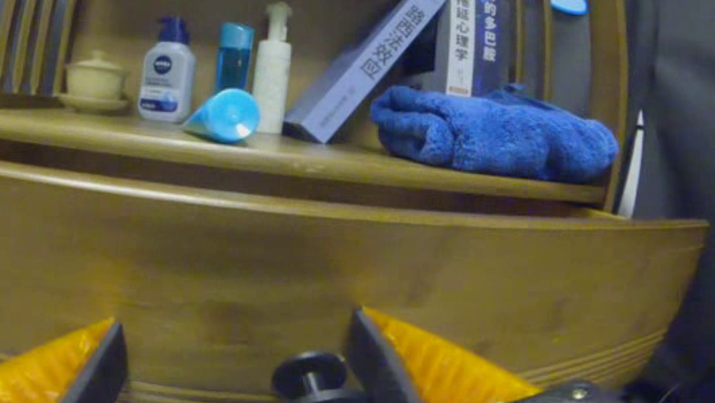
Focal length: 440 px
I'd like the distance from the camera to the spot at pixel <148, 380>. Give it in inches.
5.7

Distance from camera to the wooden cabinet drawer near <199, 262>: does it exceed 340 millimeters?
No

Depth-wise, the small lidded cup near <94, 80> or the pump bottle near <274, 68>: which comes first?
small lidded cup

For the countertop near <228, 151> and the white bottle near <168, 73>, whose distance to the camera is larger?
white bottle

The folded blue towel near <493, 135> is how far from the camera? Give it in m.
0.297

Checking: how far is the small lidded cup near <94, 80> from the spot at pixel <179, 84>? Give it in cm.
10.0

